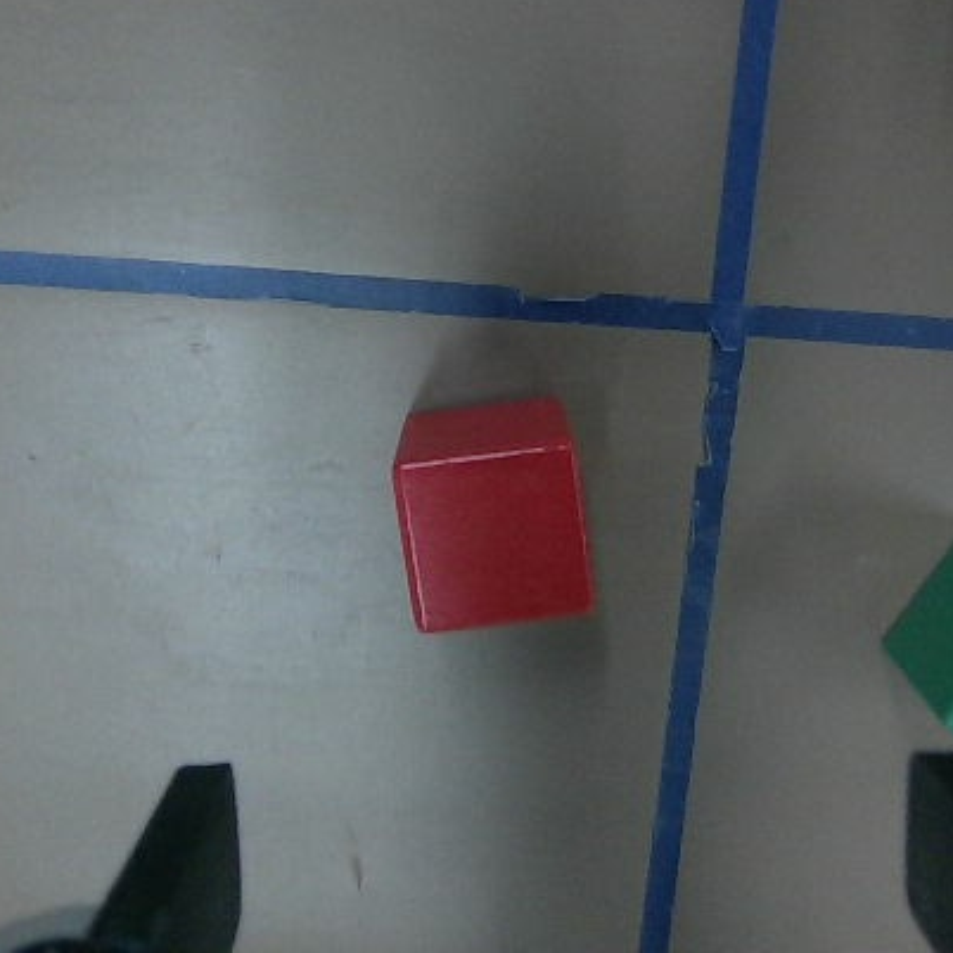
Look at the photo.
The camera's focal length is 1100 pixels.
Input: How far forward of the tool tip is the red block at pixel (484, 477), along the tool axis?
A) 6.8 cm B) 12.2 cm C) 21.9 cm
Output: B)
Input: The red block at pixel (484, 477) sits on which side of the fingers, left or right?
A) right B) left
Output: B)
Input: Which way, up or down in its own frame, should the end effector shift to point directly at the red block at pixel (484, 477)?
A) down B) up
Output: B)
